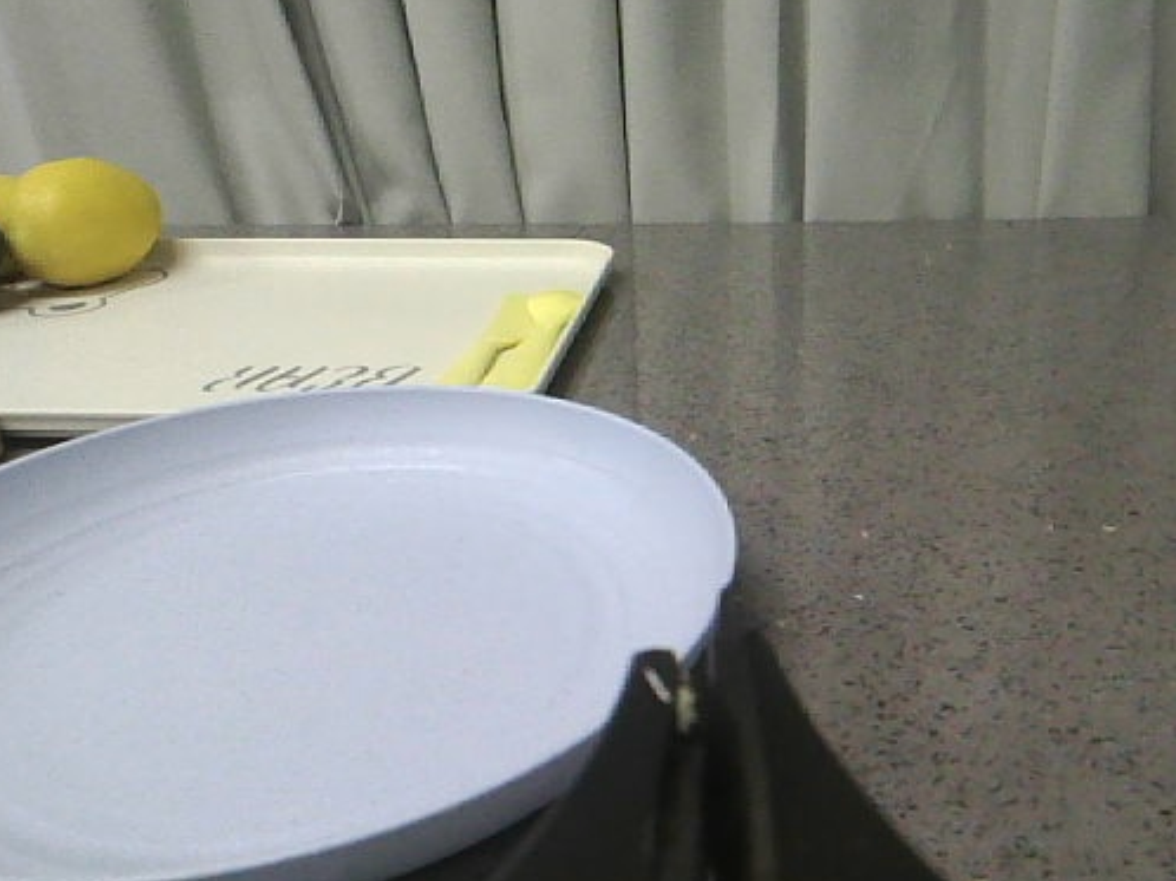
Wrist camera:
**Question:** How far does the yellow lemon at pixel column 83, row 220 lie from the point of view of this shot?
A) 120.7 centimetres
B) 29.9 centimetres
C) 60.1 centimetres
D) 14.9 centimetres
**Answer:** C)

